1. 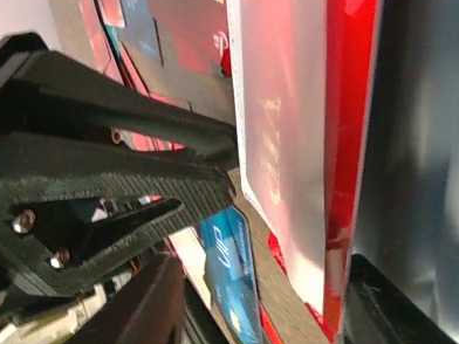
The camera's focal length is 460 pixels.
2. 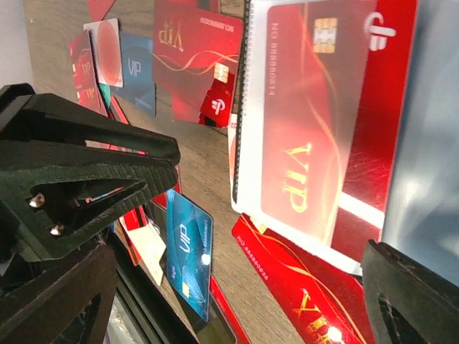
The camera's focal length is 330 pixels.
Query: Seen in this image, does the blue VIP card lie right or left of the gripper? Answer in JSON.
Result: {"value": "left"}
